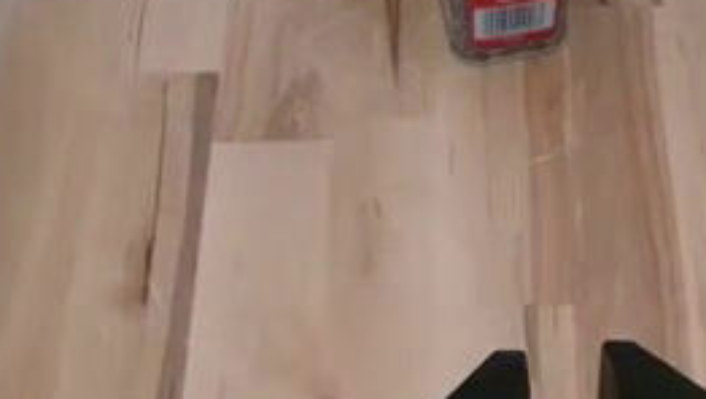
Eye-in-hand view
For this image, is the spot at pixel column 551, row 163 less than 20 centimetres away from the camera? No.
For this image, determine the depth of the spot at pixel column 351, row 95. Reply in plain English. About 35 centimetres.
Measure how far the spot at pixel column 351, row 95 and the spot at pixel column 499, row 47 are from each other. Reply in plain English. Around 6 centimetres, point to point.
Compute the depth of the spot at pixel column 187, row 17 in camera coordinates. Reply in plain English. The depth is 37 centimetres.
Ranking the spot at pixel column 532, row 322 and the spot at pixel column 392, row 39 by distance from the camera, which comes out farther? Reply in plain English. That would be the spot at pixel column 392, row 39.
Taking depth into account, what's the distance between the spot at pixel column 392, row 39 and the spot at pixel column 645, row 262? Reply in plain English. I get 13 centimetres.
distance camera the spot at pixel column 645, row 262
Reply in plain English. Close to 30 centimetres.
